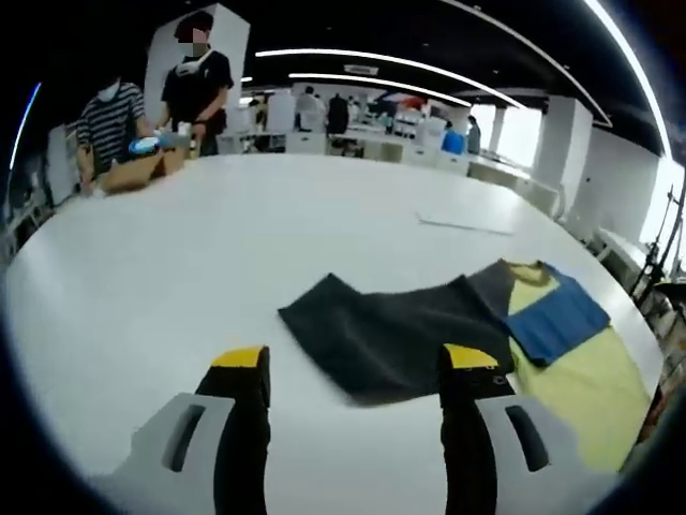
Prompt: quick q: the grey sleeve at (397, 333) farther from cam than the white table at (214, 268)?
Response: No.

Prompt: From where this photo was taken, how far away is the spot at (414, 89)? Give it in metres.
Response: 4.733 metres.

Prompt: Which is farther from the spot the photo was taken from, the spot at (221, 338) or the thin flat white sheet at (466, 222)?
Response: The thin flat white sheet at (466, 222) lies farther out.

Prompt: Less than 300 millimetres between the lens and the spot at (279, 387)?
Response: Yes.

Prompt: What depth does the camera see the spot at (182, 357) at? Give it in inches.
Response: It's roughly 6.1 inches from the lens.

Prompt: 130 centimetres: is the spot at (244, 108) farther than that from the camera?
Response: Yes.

